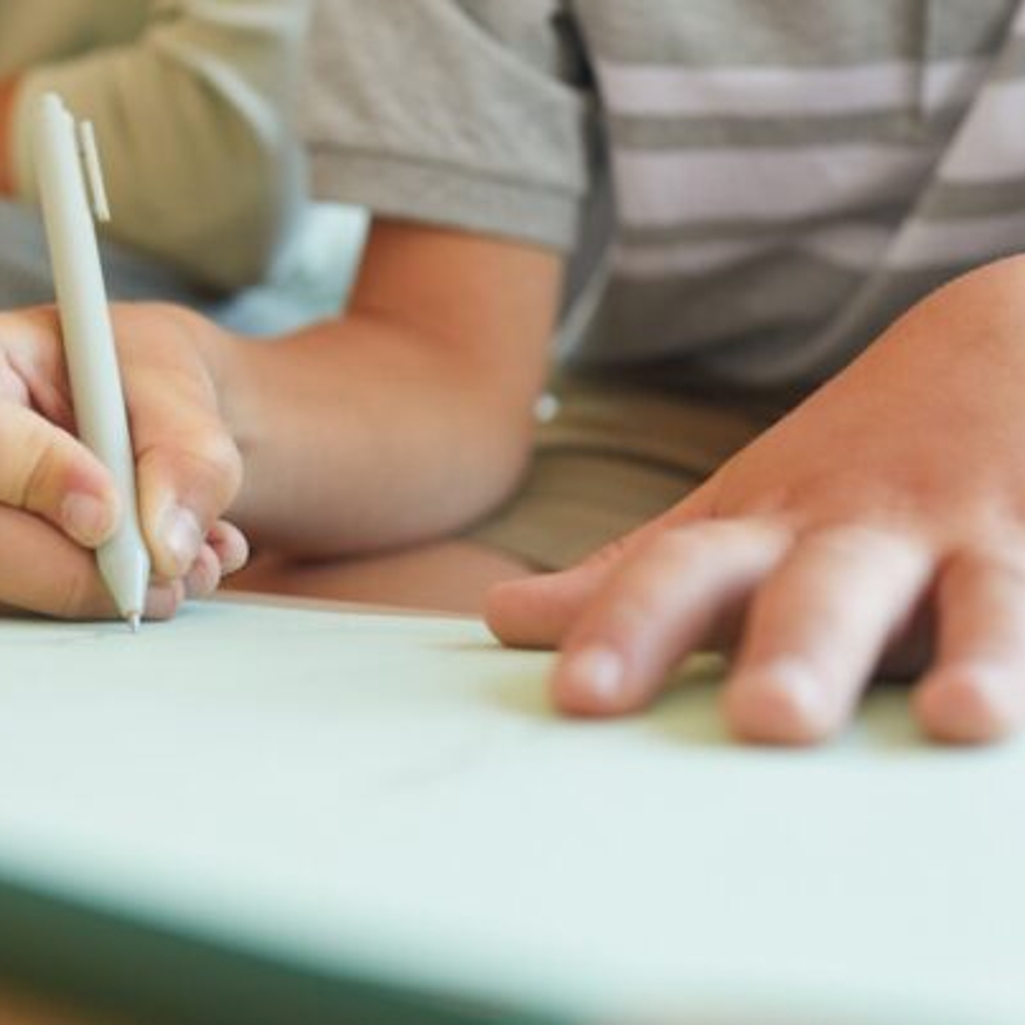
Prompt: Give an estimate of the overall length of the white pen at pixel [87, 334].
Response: 13.5cm

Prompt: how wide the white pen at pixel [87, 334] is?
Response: 1.3cm

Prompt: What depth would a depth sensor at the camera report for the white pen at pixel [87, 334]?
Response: 78.7cm

